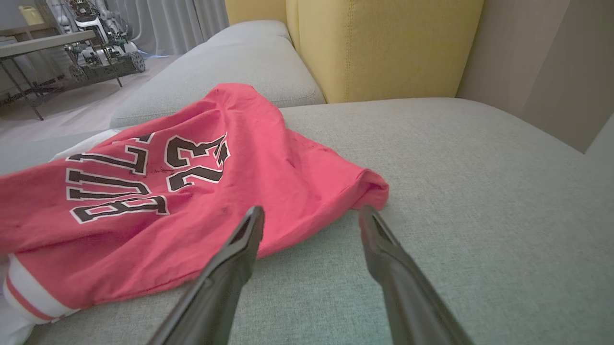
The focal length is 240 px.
How far apart are pixel column 116, row 81 and the yellow cushion located at column 384, row 48 in real space, point to point? Report lengths in cm. Answer in JSON.
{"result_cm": 276.4}
what is distance of pixel column 114, row 210 to the camera
Report lengths in cm. Answer in JSON.
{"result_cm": 18.1}
How far away does the yellow cushion located at column 384, row 48 sit from the point where this was shot? Report lengths in cm. Answer in JSON.
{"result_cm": 48.5}
Given 9.4 centimetres, is pixel column 524, row 197 nearer the camera than that? Answer in JSON.
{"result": false}
Assess if pixel column 116, row 81 is at a larger distance from the camera than pixel column 569, row 148. Answer in JSON.
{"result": true}
